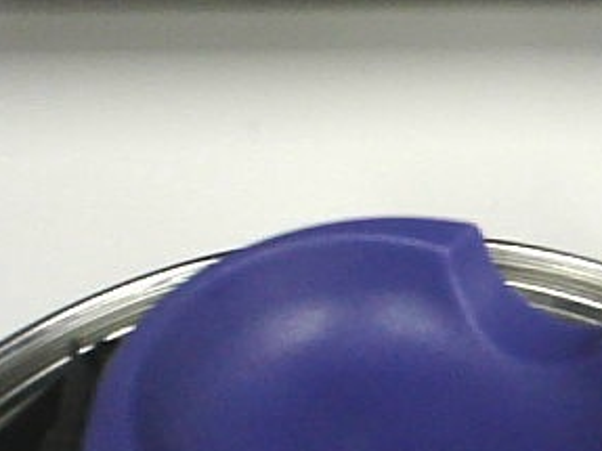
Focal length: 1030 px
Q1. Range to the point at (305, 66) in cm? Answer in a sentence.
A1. The z-distance from the camera to the point at (305, 66) is 40.8 centimetres.

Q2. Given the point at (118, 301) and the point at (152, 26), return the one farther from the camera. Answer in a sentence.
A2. From the camera's viewpoint, the farther of the point at (118, 301) and the point at (152, 26) is the point at (152, 26).

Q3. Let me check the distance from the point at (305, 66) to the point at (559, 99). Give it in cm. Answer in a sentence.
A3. Measured point to point, the point at (305, 66) and the point at (559, 99) are 10.8 centimetres apart.

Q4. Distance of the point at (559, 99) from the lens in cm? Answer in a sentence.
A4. From the viewpoint of this photo, the point at (559, 99) is 42.3 centimetres away.

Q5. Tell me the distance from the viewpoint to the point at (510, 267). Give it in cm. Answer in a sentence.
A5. The point at (510, 267) appears at a camera distance of 17.5 centimetres.

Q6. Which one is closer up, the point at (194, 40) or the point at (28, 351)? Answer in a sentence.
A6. Of the two, the point at (194, 40) and the point at (28, 351), the one nearest the camera is the point at (28, 351).

